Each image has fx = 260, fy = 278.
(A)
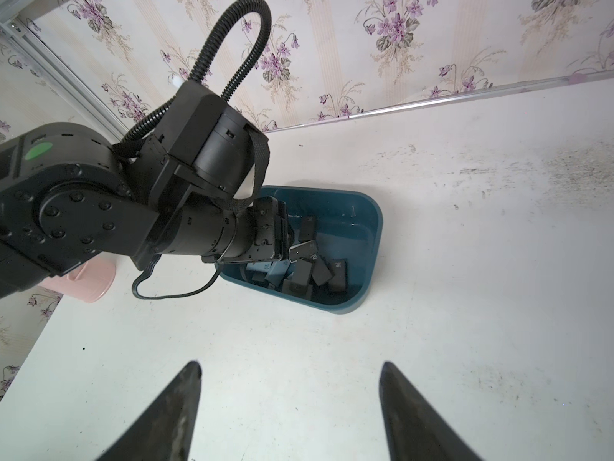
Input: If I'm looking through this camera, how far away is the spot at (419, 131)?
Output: 491 millimeters
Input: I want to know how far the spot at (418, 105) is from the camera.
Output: 527 millimeters
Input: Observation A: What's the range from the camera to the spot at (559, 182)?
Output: 377 millimeters
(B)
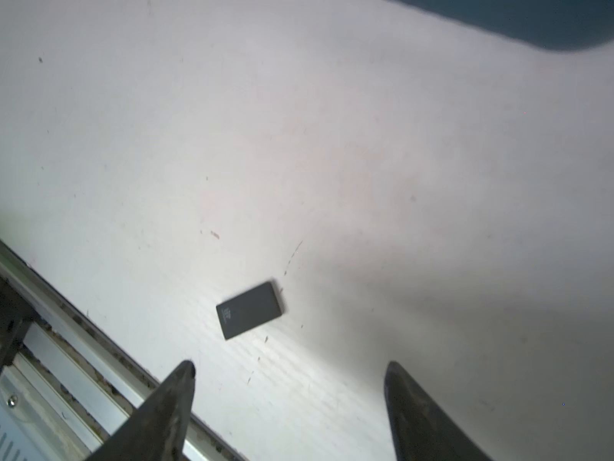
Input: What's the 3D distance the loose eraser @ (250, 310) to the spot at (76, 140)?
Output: 265 millimeters
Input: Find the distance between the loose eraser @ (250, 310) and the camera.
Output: 185 millimeters
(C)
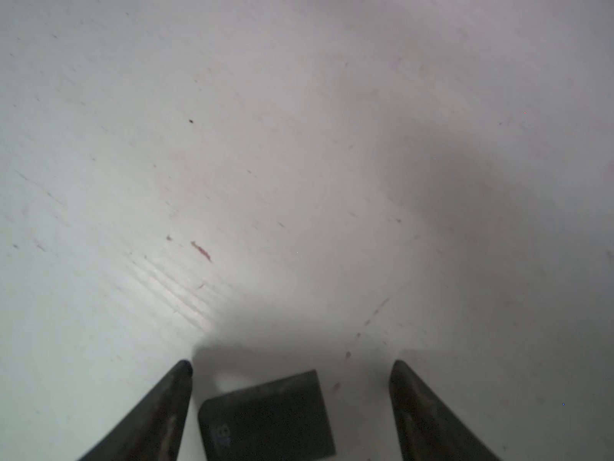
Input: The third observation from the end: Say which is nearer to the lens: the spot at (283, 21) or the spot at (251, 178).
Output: the spot at (251, 178)
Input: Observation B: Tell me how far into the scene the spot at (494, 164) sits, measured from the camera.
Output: 182 millimeters
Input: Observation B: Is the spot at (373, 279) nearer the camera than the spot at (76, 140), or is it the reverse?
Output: the spot at (373, 279)
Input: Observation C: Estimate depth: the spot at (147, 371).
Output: 94 millimeters
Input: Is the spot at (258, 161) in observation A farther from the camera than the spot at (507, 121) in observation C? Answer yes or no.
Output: yes
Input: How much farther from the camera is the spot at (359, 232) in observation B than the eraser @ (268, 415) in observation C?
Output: 101 millimeters
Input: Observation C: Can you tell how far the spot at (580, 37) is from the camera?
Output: 105 millimeters
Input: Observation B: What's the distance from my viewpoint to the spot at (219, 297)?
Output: 200 millimeters
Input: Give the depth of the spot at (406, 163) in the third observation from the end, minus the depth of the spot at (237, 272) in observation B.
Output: 263 millimeters
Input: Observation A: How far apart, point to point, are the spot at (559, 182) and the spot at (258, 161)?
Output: 413 millimeters
